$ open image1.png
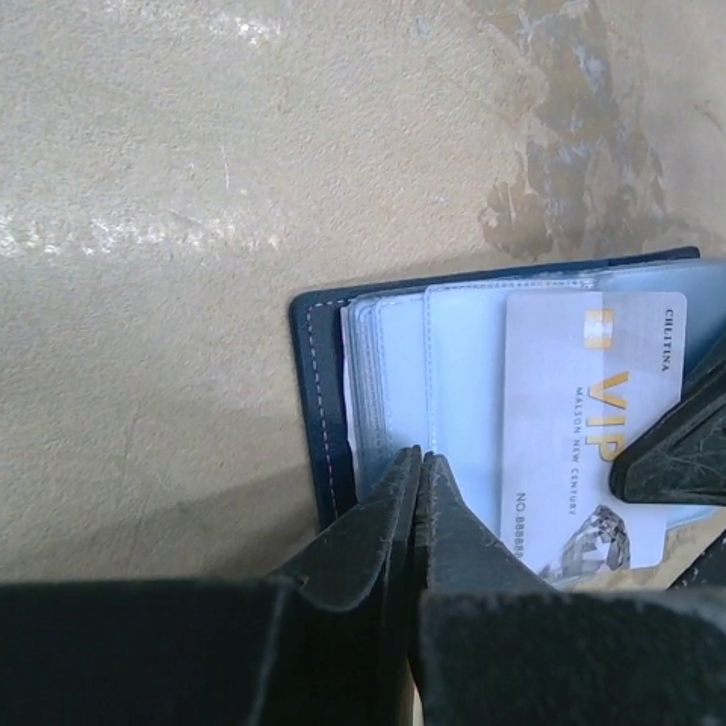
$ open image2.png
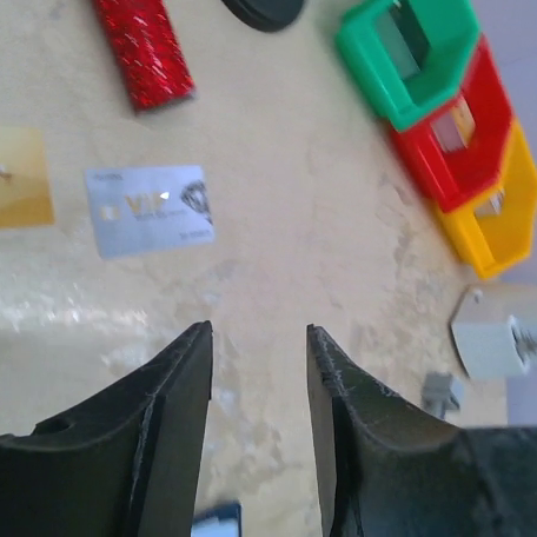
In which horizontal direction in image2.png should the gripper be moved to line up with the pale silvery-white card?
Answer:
Left.
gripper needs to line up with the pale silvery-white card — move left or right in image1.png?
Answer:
Right.
